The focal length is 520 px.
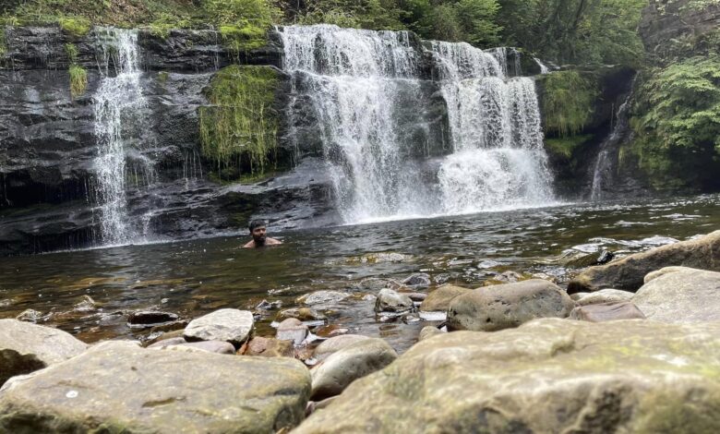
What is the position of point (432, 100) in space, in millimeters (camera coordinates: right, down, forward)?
(2852, -4596, 20516)

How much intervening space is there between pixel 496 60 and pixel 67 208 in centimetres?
1756

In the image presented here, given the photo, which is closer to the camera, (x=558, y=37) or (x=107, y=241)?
(x=107, y=241)

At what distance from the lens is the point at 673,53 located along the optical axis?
904 inches

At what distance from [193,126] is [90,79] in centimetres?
350

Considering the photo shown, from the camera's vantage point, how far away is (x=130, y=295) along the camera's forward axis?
767cm

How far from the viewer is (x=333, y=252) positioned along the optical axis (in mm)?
10477

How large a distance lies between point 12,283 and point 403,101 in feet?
47.6

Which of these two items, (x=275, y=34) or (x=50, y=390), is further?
(x=275, y=34)

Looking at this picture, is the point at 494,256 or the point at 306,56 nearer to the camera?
the point at 494,256

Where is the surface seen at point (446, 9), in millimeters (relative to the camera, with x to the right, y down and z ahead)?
(4188, -10057, 25297)

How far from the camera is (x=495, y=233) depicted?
11594mm

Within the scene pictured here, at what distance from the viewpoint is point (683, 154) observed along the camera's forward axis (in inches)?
802

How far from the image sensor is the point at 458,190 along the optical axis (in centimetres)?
1945

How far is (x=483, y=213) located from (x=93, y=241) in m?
12.4

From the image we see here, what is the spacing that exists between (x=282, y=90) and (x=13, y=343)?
15.7m

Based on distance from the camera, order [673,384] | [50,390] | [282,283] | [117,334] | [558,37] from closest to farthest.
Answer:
[673,384] < [50,390] < [117,334] < [282,283] < [558,37]

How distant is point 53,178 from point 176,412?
1593 centimetres

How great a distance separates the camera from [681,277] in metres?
4.23

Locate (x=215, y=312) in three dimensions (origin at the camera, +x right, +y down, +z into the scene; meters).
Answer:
(-1.36, 0.90, 4.90)

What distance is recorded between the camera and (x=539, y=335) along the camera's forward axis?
206 cm

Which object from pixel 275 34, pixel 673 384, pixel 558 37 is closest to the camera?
pixel 673 384

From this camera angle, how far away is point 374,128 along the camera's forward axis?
19.6 metres
